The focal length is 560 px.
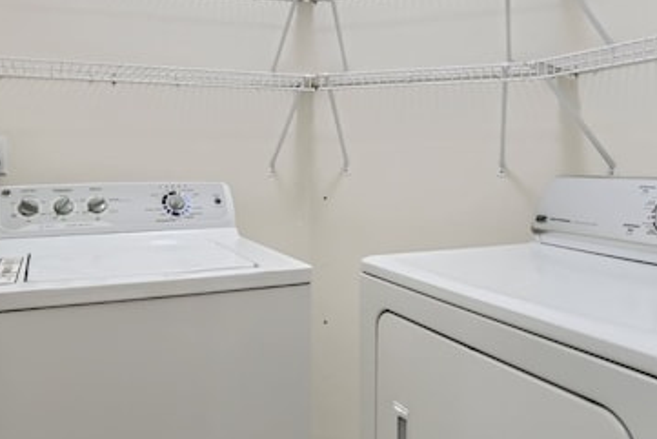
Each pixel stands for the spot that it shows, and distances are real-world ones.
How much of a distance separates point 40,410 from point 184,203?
2.95 feet

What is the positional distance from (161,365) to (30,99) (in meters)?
1.17

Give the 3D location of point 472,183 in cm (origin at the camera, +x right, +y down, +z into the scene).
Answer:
(51, -14, 211)

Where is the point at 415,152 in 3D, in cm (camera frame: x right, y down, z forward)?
(32, -26, 218)

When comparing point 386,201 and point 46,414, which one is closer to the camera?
point 46,414

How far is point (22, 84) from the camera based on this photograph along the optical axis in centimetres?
185

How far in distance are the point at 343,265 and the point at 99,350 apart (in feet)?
4.17

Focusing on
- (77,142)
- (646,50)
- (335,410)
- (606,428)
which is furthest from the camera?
(335,410)

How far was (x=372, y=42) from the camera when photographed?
2226mm

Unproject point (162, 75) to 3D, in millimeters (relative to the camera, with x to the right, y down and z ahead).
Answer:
(-635, -550, 2058)

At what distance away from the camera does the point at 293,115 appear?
2.32 metres

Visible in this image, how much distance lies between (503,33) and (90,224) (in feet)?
5.12

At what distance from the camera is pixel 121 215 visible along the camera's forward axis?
5.95ft

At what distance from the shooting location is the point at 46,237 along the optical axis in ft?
5.51

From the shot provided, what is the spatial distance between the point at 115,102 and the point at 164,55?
0.27 meters

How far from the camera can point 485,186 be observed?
209cm

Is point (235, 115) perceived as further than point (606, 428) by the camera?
Yes

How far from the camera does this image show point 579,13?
1887 millimetres

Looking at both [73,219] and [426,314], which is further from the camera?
[73,219]

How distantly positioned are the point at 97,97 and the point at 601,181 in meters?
1.64

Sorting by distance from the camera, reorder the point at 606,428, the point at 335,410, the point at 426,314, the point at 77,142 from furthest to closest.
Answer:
1. the point at 335,410
2. the point at 77,142
3. the point at 426,314
4. the point at 606,428

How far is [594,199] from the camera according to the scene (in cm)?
151

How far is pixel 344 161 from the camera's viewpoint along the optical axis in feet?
7.54
